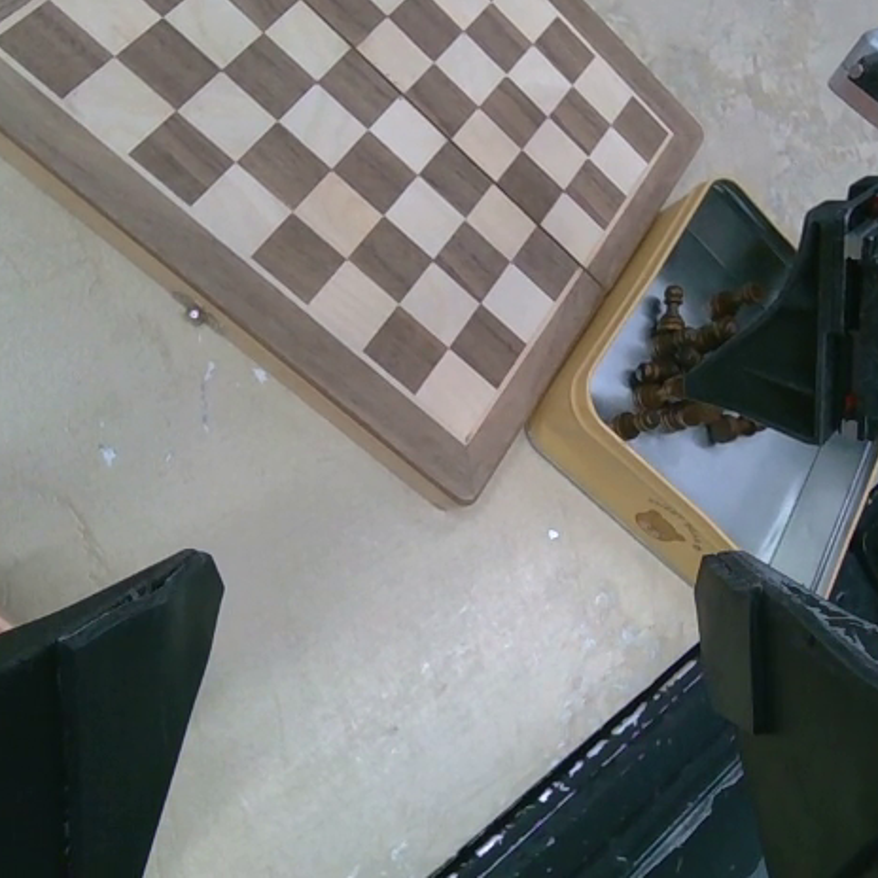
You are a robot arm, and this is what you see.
Which direction and how far sideways to align the fingertips with the dark brown pawn located at 729,301? Reply in plain English.
My estimate is 140 mm right.

Which direction and how far sideways to align the fingertips with the board located at 360,144? Reply in plain English.
My estimate is 62 mm left.

How far must the jaws travel forward to reach the level of the board located at 360,144? Reply in plain English.
272 mm from the fingertips.

